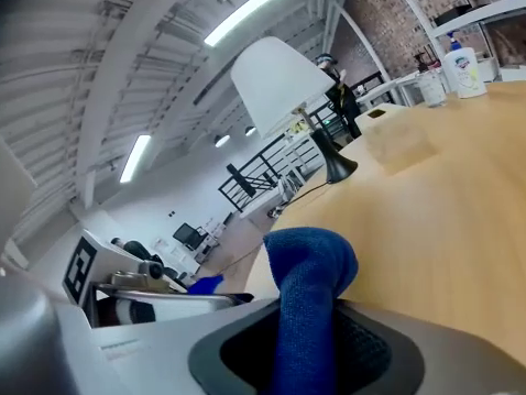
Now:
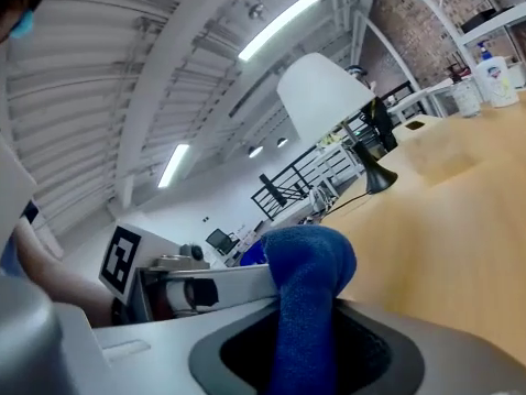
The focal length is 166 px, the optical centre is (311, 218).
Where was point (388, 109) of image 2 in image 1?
[357, 99]
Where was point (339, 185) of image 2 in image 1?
[307, 174]
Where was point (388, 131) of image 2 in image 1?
[353, 120]
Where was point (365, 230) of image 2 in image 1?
[323, 220]
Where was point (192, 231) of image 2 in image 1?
[157, 227]
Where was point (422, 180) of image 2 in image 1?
[381, 169]
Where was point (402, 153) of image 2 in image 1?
[363, 142]
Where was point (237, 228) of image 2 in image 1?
[205, 221]
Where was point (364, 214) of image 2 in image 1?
[323, 203]
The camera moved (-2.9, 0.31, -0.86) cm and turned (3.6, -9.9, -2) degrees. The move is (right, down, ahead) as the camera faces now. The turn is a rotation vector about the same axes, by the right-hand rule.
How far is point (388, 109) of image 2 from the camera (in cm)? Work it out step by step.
Same point in image 1: (357, 99)
Lens distortion: too large to triangulate
Estimated depth: about 184.4 cm
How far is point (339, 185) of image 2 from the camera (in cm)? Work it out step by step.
Same point in image 1: (307, 174)
Lens distortion: small
Corrected for the turn = (307, 174) rotated by (-3.6, 9.9, 2) degrees = (337, 185)
Parallax in x = 337 - 339 = -2 px, too small to triangulate
Estimated depth: about 306.7 cm
